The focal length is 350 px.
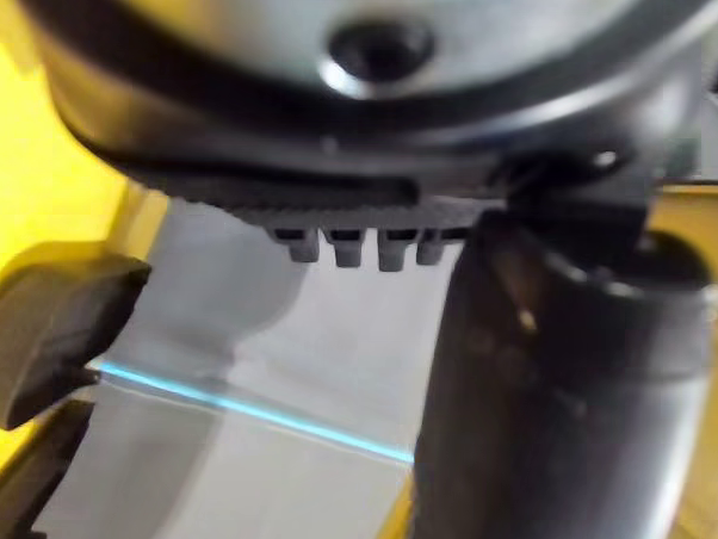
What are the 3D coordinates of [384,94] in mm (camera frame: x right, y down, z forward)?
(4, -23, 50)

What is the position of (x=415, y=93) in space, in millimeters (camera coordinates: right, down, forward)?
(8, -23, 49)

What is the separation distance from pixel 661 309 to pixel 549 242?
0.050 feet

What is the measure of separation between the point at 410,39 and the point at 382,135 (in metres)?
0.01

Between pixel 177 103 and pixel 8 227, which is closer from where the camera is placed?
pixel 177 103

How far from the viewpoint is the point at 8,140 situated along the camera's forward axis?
8.52 inches

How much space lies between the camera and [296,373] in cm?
73.8

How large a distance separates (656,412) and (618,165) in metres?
0.03

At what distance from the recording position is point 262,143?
0.05m

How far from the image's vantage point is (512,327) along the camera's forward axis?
0.164 ft

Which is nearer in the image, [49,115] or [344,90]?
[344,90]

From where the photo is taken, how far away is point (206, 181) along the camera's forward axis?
0.06 meters

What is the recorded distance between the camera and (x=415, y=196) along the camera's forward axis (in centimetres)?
6.1

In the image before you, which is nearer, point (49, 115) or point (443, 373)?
point (443, 373)

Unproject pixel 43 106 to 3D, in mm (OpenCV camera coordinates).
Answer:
(-200, -103, 237)

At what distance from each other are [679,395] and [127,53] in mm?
82

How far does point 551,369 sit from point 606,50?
0.133 ft

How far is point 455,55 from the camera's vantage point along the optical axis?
0.05 m

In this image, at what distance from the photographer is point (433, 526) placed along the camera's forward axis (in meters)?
0.06

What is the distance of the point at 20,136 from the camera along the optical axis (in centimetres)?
22.7

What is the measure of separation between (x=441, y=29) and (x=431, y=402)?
0.06 meters
